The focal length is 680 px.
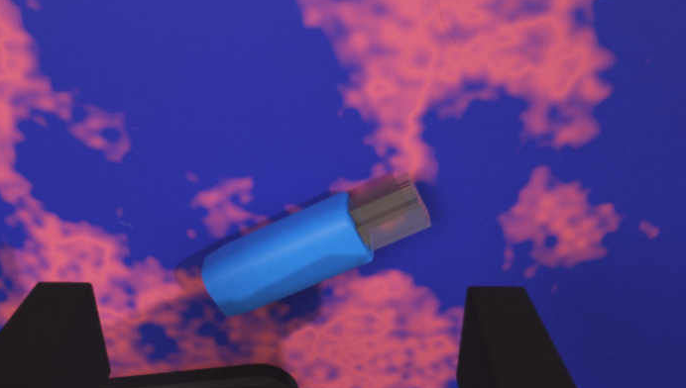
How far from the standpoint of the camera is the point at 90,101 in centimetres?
15.0

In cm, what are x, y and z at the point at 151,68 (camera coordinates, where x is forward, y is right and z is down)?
(14.7, -4.1, -2.7)

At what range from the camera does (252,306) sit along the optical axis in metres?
0.159

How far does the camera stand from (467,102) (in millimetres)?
151

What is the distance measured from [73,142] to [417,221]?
0.263 ft

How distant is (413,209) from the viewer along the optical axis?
149 mm

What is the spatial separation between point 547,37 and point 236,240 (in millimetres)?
83

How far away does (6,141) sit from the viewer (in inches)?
6.06

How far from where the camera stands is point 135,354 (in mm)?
185

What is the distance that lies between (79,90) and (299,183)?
53mm

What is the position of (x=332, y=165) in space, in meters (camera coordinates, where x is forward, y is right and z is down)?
(0.158, -0.002, -0.007)

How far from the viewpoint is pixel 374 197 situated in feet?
0.499

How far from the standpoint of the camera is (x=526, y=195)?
0.534 feet

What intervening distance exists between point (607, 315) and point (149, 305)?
119 mm

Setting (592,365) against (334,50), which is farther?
(592,365)

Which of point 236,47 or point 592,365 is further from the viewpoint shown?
point 592,365
